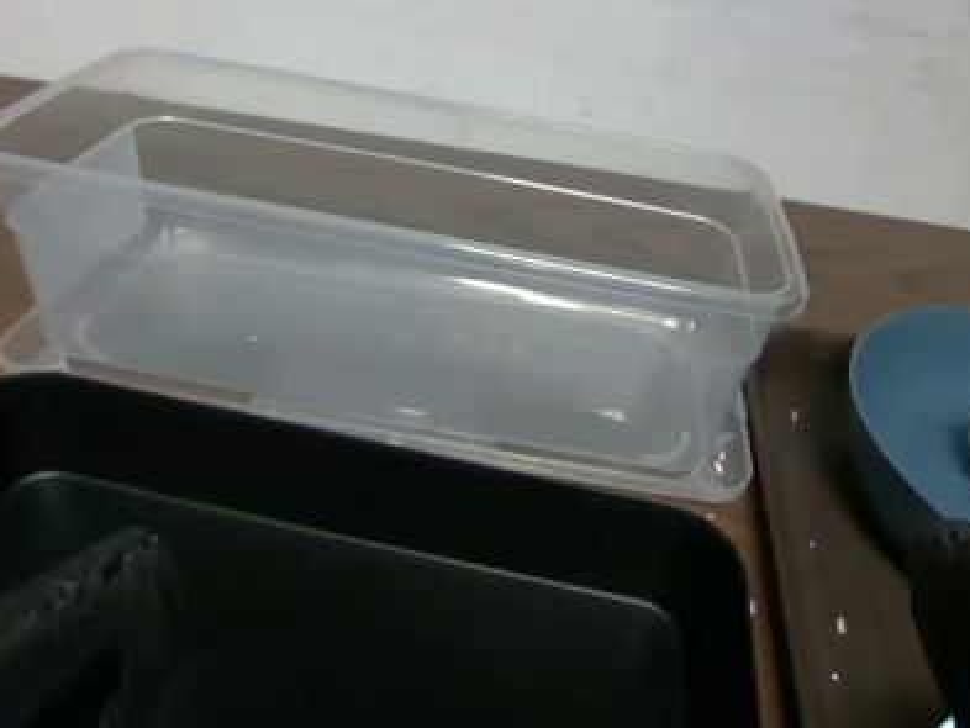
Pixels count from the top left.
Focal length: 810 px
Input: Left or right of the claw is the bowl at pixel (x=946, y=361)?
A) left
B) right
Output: B
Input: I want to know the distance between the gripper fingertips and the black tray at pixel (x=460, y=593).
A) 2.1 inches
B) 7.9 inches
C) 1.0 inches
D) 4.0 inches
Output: B
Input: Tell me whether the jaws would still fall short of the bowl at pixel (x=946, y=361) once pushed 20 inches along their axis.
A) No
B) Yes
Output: A
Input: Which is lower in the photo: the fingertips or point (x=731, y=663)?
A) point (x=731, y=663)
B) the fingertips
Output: A
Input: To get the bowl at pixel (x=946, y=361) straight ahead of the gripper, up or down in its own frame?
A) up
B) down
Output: B
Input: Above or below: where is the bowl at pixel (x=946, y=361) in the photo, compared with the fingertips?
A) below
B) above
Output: B
